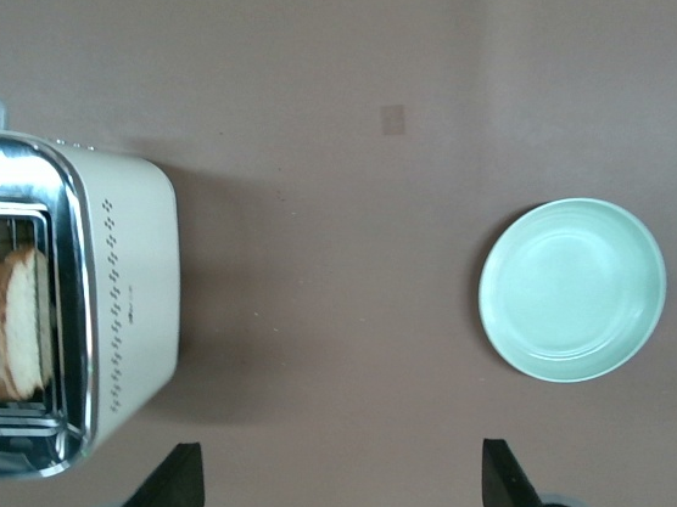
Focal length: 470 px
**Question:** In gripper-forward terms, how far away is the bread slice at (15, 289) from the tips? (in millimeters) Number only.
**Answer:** 133

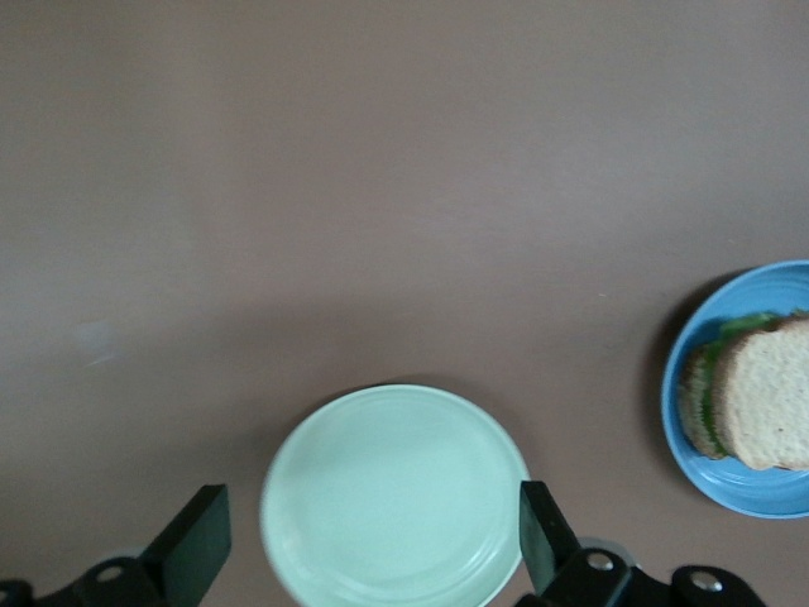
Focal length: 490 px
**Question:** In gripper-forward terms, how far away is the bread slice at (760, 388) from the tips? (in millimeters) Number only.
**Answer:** 203

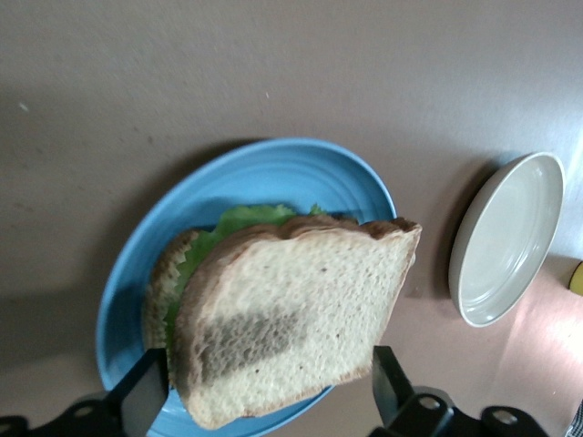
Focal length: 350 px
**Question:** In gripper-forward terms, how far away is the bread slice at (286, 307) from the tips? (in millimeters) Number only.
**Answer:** 8

